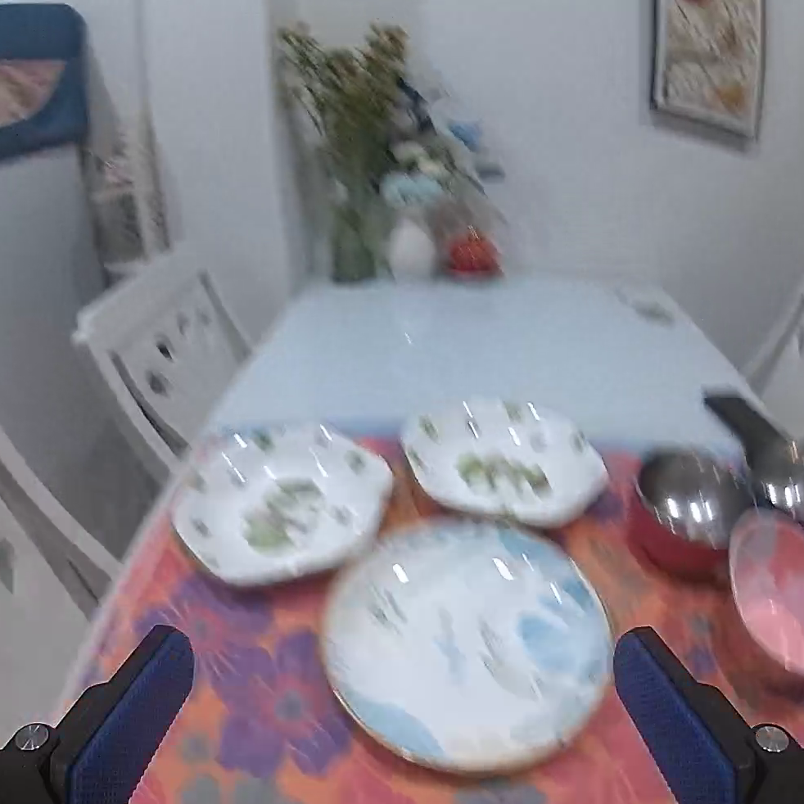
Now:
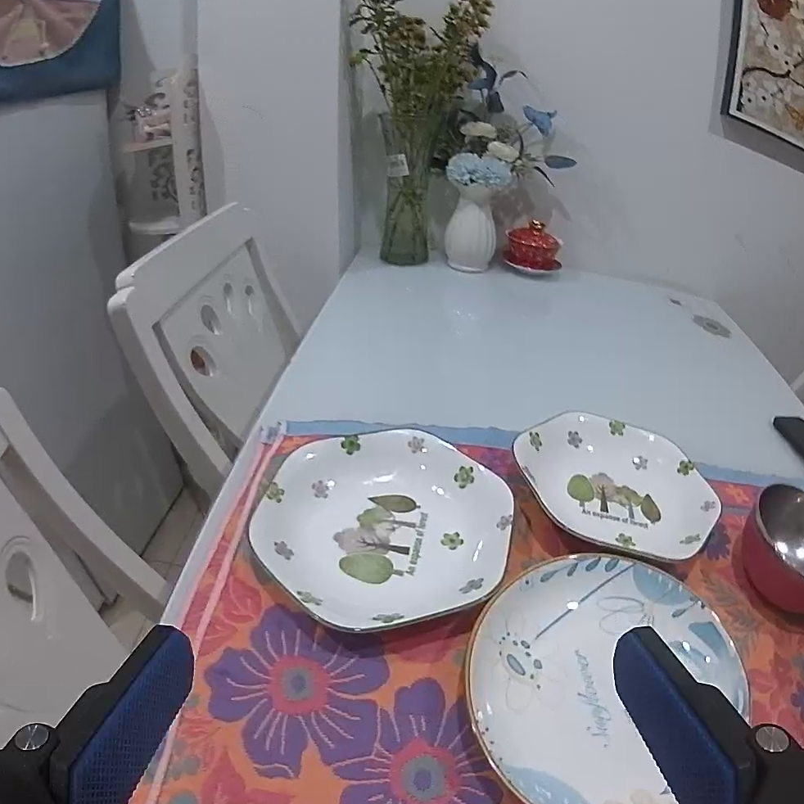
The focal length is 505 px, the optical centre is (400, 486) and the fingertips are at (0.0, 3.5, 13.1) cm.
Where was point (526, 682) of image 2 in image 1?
[390, 632]
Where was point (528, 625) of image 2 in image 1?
[396, 584]
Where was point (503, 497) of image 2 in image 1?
[385, 478]
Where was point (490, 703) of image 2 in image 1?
[352, 648]
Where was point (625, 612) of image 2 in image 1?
[493, 572]
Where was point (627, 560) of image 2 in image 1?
[503, 527]
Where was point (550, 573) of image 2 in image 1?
[420, 539]
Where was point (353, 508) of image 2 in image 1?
[261, 493]
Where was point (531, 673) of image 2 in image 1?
[396, 624]
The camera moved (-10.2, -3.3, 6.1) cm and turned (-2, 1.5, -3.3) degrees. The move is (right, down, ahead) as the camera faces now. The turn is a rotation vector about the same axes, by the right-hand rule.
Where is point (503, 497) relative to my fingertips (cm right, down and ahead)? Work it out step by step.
Match in image 1: (385, 478)
Lens distortion: small
Corrected for the turn = (385, 478) rotated by (2, -1.5, 3.3) degrees = (373, 459)
Parallax in x = 373 - 503 = -130 px
Pixels from centre = 373 - 400 = -27 px
Depth = (focal length * move right - pixels from centre * move ahead) / parallax = (505 * (-10.2) - (-27) * 6.1) / (-130) = (-5151 - (-164.7)) / (-130) = -4986.3 / (-130) = 38.4 cm
Right of the camera: about 8.0 cm
Down from the camera: about 0.8 cm
Offset = (right, down, depth) - fingertips = (8.0, 0.8, 38.4) - (0.0, 3.5, 13.1) = (8.0, -2.7, 25.3) cm
If I closed now, would that point be between the fingertips? no
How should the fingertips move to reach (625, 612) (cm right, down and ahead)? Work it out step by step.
Match in image 1: (493, 572)
Lens distortion: too large to triangulate
Estimated depth: about 32.8 cm
Right of the camera: about 16.1 cm
Down from the camera: about 9.1 cm
Offset = (right, down, depth) - fingertips = (16.1, 9.1, 32.8) - (0.0, 3.5, 13.1) = (16.1, 5.6, 19.7) cm
If I closed now, would that point be between the fingertips? no
